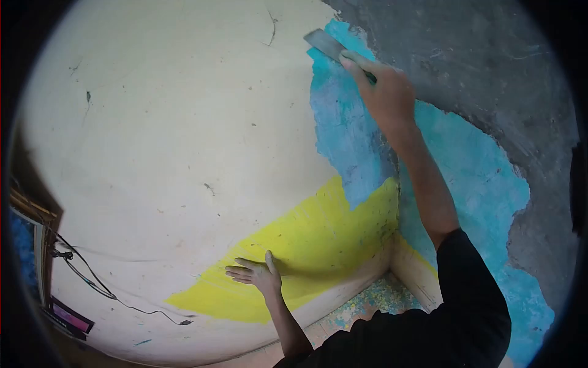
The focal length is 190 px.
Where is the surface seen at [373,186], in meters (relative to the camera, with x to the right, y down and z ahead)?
(0.228, -0.012, 0.537)

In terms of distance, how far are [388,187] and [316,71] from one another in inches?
17.62

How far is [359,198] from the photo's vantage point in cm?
54.1

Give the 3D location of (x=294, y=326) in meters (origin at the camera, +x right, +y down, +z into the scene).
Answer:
(-0.009, 0.381, 0.426)

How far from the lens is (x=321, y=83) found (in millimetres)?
292

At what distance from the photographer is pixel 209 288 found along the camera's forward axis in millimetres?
475

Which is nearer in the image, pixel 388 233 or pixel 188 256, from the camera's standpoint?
pixel 188 256

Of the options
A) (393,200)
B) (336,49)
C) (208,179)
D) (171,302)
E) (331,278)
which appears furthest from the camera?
(331,278)

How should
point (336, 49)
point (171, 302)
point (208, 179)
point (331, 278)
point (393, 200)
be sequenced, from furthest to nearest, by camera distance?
1. point (331, 278)
2. point (393, 200)
3. point (171, 302)
4. point (208, 179)
5. point (336, 49)

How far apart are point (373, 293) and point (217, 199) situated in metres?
1.494

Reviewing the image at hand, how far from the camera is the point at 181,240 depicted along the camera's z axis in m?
0.332

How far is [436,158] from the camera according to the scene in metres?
0.359

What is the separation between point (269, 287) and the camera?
0.453 meters

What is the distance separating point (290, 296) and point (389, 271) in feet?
3.357

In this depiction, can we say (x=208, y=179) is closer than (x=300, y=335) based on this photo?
Yes

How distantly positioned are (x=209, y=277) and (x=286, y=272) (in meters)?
0.271

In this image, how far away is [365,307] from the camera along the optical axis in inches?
49.19

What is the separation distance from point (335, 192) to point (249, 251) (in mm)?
268

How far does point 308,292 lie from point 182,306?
1.816 feet

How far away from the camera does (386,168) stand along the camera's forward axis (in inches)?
20.21

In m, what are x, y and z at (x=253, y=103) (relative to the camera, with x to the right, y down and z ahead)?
(-0.067, -0.134, 0.264)

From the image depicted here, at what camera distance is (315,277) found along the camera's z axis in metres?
0.727

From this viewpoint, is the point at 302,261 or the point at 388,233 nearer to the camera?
the point at 302,261
